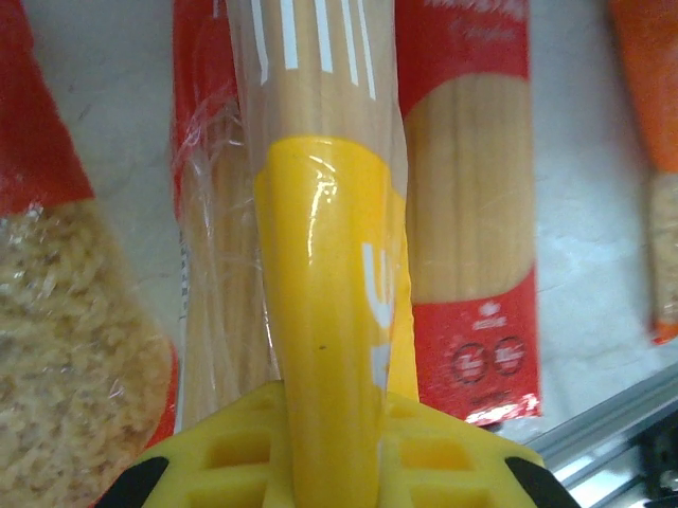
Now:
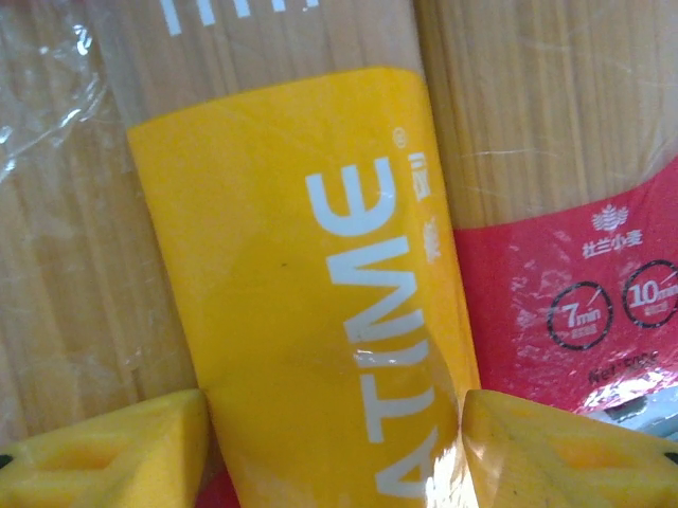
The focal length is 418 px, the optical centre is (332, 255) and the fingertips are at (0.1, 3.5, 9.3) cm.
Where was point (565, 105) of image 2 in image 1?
[472, 245]
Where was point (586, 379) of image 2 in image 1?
[470, 402]
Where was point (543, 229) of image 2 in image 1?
[456, 310]
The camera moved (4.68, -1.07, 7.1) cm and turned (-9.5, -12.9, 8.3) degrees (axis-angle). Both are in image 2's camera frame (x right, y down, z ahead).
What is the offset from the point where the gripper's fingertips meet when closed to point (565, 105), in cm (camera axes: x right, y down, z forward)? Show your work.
Same point in image 1: (472, 245)
Lens distortion: small
Corrected for the turn = (472, 245) rotated by (9.5, 12.9, -8.3) degrees = (583, 139)
Disparity in y = 139 - 105 = 34 px
Pixels from centre = 139 - 255 = -116 px
Depth = (focal length * move down - pixels from centre * move ahead) / disparity = (418 * (-1.07) - (-116) * 7.1) / 34 = (-447.26 - (-823.6)) / 34 = 376.34 / 34 = 11.1 cm
Right of the camera: about 6.3 cm
Down from the camera: about -4.1 cm
Offset = (right, down, depth) - fingertips = (6.3, -4.1, 11.1) - (0.1, 3.5, 9.3) = (6.2, -7.6, 1.8) cm
Would the fingertips close on that exact spot? no
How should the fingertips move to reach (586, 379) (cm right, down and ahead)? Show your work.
Same point in image 1: (470, 402)
Lens distortion: small
Corrected for the turn = (470, 402) rotated by (9.5, 12.9, -8.3) degrees = (593, 310)
Disparity in y = 310 - 379 = -69 px
Pixels from centre = 310 - 255 = 55 px
Depth = (focal length * move down - pixels from centre * move ahead) / disparity = (418 * (-1.07) - 55 * 7.1) / (-69) = (-447.26 - 390.5) / (-69) = -837.76 / (-69) = 12.1 cm
Right of the camera = (x - centre x) * depth / focal length = (586 - 332) * 12.1 / 418 = 7.4 cm
Down from the camera = (y - centre y) * depth / focal length = (379 - 255) * 12.1 / 418 = 3.6 cm
Offset = (right, down, depth) - fingertips = (7.4, 3.6, 12.1) - (0.1, 3.5, 9.3) = (7.3, 0.1, 2.8) cm
Would the fingertips close on that exact spot? no
